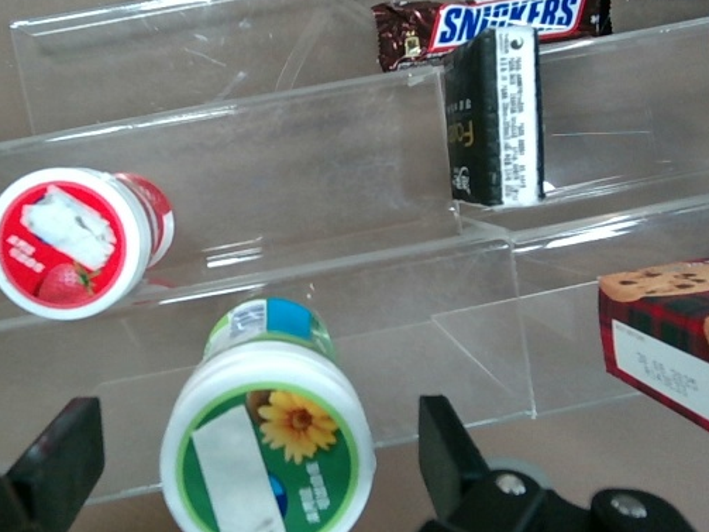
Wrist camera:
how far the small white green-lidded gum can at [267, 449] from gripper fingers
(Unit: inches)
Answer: 0.9
